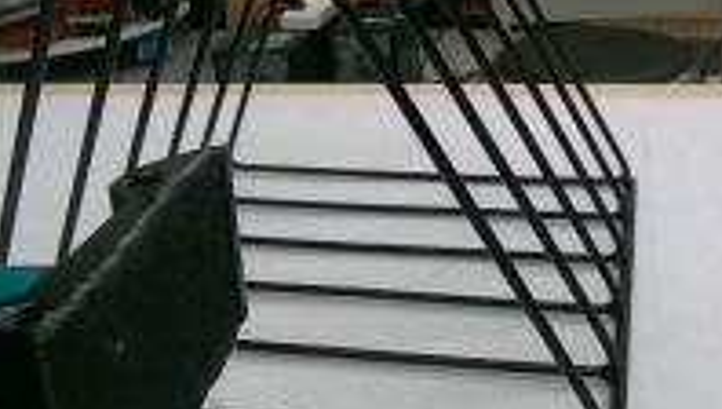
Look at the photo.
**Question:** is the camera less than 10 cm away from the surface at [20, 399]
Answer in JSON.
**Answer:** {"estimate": true}

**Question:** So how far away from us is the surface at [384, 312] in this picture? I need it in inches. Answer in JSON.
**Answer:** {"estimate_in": 10.7}

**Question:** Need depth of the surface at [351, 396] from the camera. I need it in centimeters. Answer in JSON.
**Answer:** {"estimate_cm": 23.8}

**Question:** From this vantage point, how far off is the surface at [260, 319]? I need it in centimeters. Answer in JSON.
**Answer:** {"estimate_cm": 27.9}

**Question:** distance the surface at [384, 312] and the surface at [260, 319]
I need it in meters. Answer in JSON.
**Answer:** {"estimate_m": 0.042}

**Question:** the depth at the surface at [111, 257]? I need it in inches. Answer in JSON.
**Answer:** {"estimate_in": 3.0}

